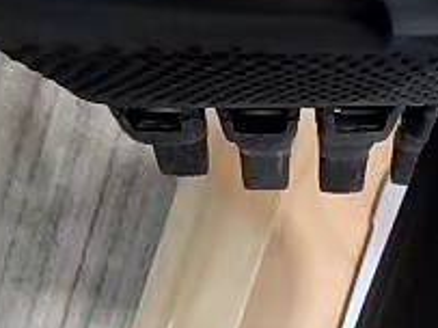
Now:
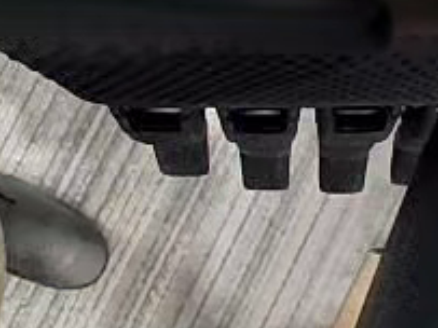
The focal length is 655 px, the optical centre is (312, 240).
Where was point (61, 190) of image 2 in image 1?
out of view
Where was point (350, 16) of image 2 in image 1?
on the gripper
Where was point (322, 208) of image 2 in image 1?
hidden
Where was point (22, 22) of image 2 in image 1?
on the gripper
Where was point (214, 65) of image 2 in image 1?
on the gripper
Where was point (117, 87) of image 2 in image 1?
on the gripper
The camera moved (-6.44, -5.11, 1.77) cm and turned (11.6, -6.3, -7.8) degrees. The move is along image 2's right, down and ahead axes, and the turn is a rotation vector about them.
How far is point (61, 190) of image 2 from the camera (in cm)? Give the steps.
Match in image 1: out of view, so can't triangulate
Estimated depth ≈ 50.8 cm
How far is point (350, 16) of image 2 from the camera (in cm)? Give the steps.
Match in image 1: it moves with the camera, so can't triangulate
Estimated depth ≈ 6.1 cm
